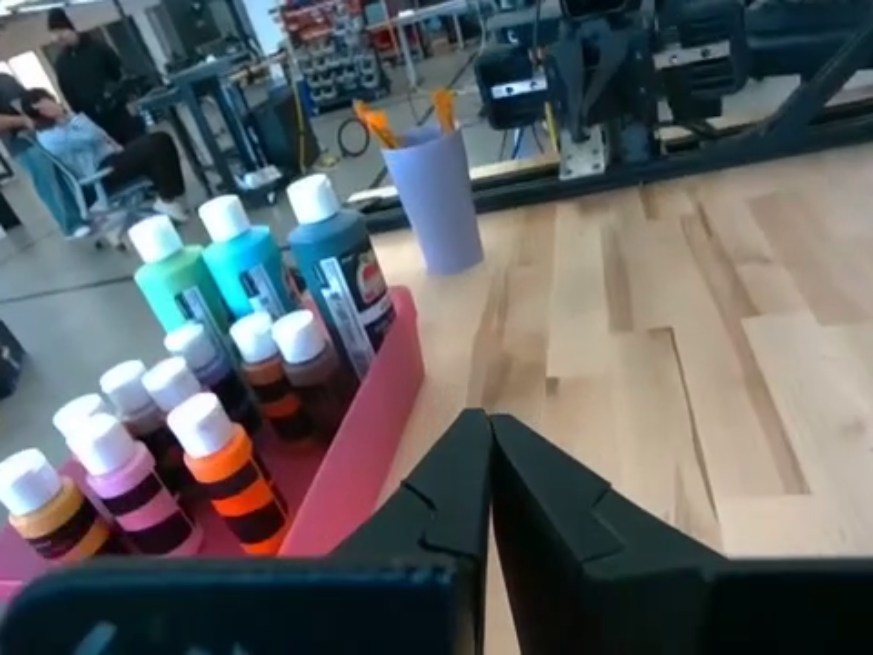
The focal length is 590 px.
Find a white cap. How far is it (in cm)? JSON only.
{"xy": [22, 481], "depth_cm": 29.4}
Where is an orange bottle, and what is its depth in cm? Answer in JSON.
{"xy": [250, 506], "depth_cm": 32.7}
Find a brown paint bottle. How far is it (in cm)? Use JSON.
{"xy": [322, 381], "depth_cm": 36.0}
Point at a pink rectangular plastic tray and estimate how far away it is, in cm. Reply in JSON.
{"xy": [330, 481], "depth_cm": 28.8}
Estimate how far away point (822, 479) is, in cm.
28.3
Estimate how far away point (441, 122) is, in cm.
51.9
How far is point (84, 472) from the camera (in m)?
0.342
